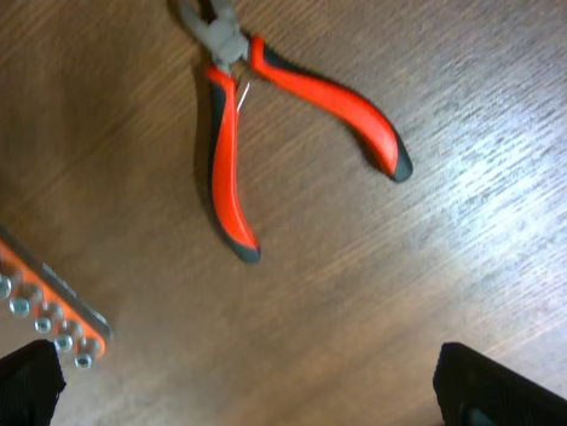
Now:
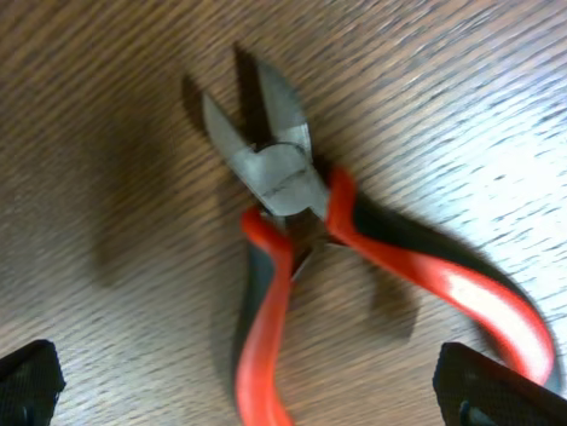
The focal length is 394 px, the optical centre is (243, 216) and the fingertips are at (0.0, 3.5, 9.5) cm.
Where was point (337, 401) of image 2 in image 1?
[284, 218]
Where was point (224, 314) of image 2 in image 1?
[199, 139]
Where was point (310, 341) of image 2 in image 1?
[258, 168]
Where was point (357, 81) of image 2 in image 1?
out of view
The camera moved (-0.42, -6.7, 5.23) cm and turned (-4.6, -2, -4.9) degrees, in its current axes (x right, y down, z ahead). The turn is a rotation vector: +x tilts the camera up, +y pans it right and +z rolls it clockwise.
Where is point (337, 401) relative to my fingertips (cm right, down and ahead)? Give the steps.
In image 1: (284, 218)
Lens distortion: small
Without the rotation = (284, 218) rotated by (4.6, 2, 4.9) degrees = (299, 190)
Parallax in y = 190 - 401 = -211 px
Pixels from centre = 190 - 216 = -26 px
Depth = (focal length * move down - pixels from centre * move ahead) / parallax = (394 * (-6.7) - (-26) * 5.23) / (-211) = (-2639.8 - (-135.98)) / (-211) = -2503.82 / (-211) = 11.9 cm
Right of the camera = (x - centre x) * depth / focal length = (337 - 243) * 11.9 / 394 = 2.8 cm
Down from the camera = (y - centre y) * depth / focal length = (401 - 216) * 11.9 / 394 = 5.6 cm
Offset = (right, down, depth) - fingertips = (2.8, 5.6, 11.9) - (0.0, 3.5, 9.5) = (2.8, 2.1, 2.4) cm
Is that point where the fingertips would close? no
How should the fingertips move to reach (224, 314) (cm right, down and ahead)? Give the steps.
In image 1: (199, 139)
Lens distortion: small
Without the rotation = (199, 139) rotated by (4.6, 2, 4.9) degrees = (220, 103)
Parallax in y = 103 - 314 = -211 px
Pixels from centre = 103 - 216 = -113 px
Depth = (focal length * move down - pixels from centre * move ahead) / parallax = (394 * (-6.7) - (-113) * 5.23) / (-211) = (-2639.8 - (-590.99)) / (-211) = -2048.81 / (-211) = 9.7 cm
Right of the camera = (x - centre x) * depth / focal length = (224 - 243) * 9.7 / 394 = -0.5 cm
Down from the camera = (y - centre y) * depth / focal length = (314 - 216) * 9.7 / 394 = 2.4 cm
Offset = (right, down, depth) - fingertips = (-0.5, 2.4, 9.7) - (0.0, 3.5, 9.5) = (-0.5, -1.1, 0.2) cm
Is that point where the fingertips would close? maybe
